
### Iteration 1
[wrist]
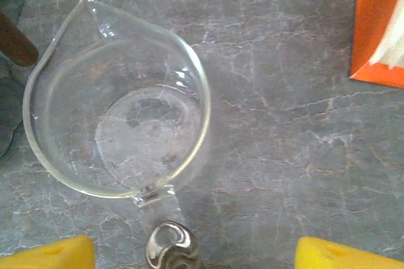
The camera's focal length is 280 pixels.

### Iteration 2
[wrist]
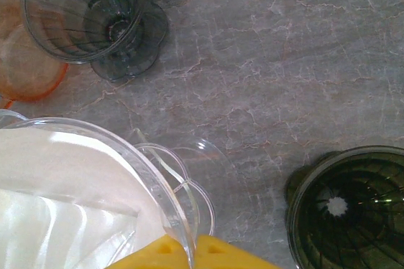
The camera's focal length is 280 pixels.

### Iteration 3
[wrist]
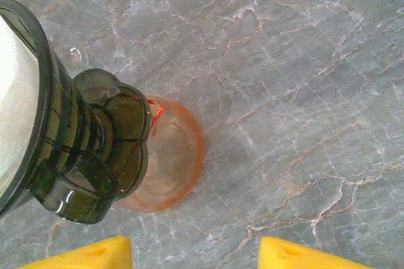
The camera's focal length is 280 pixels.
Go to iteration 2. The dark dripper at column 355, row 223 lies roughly 8 inches from the fingertips.
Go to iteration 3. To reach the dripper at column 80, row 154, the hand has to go left.
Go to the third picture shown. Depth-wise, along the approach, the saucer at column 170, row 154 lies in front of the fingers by 6 inches.
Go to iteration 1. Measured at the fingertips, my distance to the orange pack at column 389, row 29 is 7 inches.
